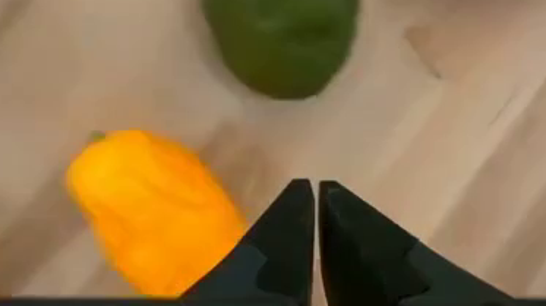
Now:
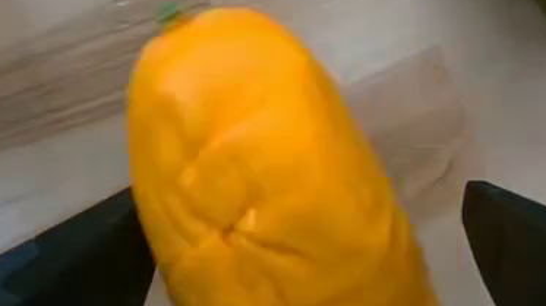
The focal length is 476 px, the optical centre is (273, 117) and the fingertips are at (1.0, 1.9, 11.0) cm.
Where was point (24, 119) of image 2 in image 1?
[37, 253]
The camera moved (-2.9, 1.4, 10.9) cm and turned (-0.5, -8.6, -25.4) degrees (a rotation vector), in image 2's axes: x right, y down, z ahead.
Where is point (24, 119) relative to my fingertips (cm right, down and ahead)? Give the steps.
Same point in image 1: (37, 253)
Lens distortion: small
Without the rotation = (37, 253) rotated by (0.5, 8.6, 25.4) degrees = (87, 148)
Parallax in x = 87 - 24 = 63 px
Pixels from centre = 87 - 273 = -186 px
Depth = (focal length * move right - pixels from centre * move ahead) / parallax = (476 * (-2.9) - (-186) * 10.9) / 63 = (-1380.4 - (-2027.4)) / 63 = 647 / 63 = 10.3 cm
Right of the camera = (x - centre x) * depth / focal length = (24 - 273) * 10.3 / 476 = -5.4 cm
Down from the camera = (y - centre y) * depth / focal length = (119 - 117) * 10.3 / 476 = 0.0 cm
From the fingertips = (right, down, depth) - fingertips = (-5.4, 0.0, 10.3) - (1.0, 1.9, 11.0) = (-6.4, -1.9, -0.7) cm
Between the fingers? no
